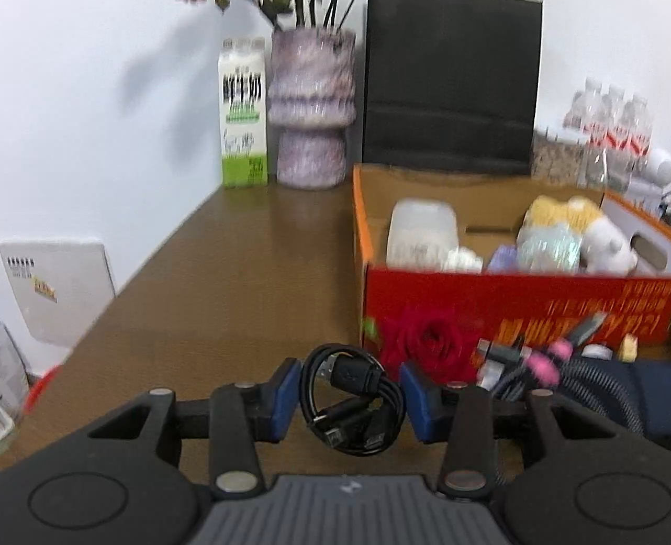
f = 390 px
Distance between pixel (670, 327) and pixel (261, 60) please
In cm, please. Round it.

61 centimetres

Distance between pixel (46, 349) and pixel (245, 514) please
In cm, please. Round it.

132 centimetres

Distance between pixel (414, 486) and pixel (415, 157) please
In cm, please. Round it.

55 centimetres

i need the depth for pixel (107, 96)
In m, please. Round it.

0.63 metres

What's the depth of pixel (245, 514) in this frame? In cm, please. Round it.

5 centimetres

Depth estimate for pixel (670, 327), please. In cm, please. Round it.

24 centimetres

